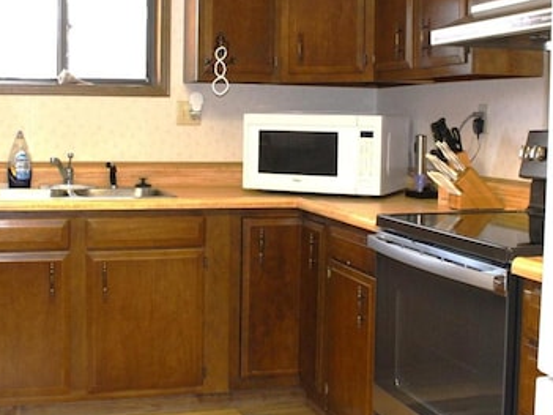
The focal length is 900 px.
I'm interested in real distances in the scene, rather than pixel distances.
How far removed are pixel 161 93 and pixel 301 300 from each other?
1.18 m

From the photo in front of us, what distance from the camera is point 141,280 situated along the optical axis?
11.3ft

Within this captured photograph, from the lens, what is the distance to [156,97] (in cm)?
405

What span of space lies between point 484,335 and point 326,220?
4.03 ft

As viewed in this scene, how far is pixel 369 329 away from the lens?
2961mm

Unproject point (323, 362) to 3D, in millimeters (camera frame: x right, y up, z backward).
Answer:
(176, -578, -3387)

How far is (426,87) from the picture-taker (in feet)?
12.8

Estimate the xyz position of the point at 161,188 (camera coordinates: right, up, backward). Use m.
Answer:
(-0.52, 0.09, -4.03)

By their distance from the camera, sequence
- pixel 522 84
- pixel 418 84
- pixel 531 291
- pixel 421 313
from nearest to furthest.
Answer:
pixel 531 291 < pixel 421 313 < pixel 522 84 < pixel 418 84

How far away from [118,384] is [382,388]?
3.89 feet

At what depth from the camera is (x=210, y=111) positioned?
413 centimetres

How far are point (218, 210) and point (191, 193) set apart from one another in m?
0.28

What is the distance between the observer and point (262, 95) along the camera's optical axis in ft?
13.8

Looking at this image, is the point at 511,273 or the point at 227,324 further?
the point at 227,324

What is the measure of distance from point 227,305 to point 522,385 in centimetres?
171

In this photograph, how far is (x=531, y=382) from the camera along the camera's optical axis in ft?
6.50

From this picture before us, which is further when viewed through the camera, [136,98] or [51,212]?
[136,98]

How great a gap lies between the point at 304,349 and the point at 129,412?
0.73 meters

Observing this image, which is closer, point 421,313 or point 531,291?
point 531,291

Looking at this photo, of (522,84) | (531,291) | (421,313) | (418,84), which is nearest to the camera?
(531,291)

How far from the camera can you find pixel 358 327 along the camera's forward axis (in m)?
3.05

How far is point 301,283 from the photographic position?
3585mm

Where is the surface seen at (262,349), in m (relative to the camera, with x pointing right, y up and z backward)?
(-0.06, -0.57, -3.61)
